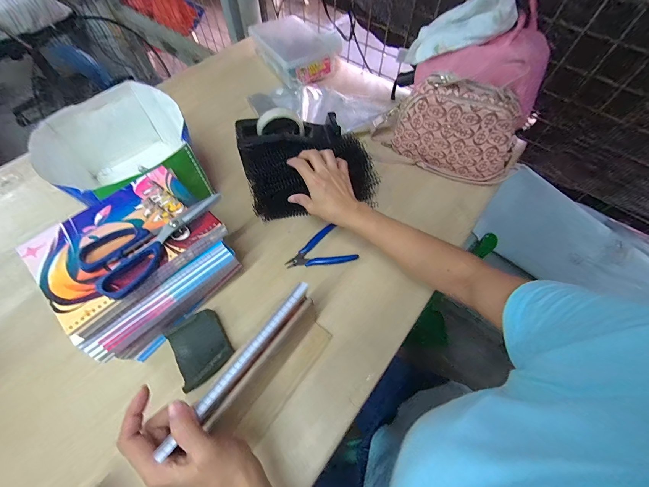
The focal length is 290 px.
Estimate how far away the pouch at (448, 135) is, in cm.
56.2
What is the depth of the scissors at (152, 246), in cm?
35.5
